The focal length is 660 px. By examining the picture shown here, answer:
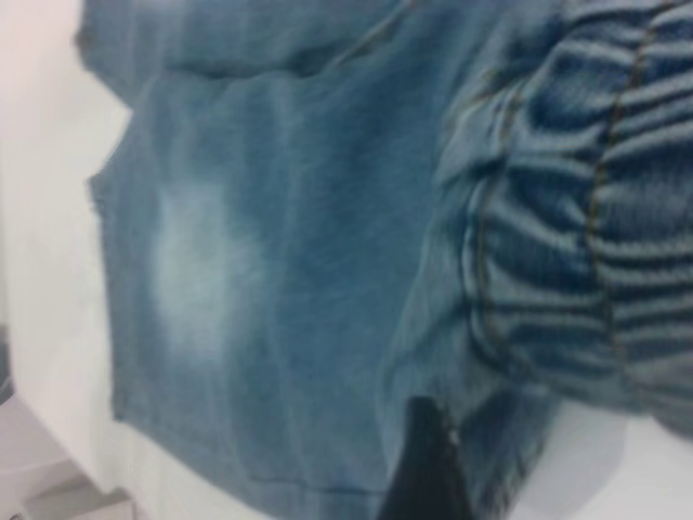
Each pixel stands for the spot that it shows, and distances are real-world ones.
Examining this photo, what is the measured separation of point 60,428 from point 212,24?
0.489 m

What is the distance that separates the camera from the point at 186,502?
1.327ft

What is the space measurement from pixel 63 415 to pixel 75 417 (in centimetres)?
4.4

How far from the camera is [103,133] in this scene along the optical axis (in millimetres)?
496

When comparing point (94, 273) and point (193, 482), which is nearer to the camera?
point (193, 482)

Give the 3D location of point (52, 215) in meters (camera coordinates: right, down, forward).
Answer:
(-0.275, -0.048, 0.634)

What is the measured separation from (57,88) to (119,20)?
0.185 metres

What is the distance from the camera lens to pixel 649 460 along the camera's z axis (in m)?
0.172

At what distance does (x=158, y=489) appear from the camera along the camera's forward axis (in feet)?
1.464

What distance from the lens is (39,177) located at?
665 millimetres

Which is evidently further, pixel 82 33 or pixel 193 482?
pixel 82 33

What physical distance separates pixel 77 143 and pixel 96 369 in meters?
0.188

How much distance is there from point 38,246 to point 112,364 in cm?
25.1

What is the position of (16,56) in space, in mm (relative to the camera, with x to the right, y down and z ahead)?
(-350, -226, 719)

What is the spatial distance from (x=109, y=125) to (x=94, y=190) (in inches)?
1.95

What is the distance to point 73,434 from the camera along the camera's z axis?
0.618 metres

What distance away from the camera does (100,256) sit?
512 mm

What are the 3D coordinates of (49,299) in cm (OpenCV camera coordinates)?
(-29.4, 3.4, 67.1)

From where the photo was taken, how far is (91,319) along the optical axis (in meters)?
0.548

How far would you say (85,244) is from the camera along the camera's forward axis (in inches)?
21.68
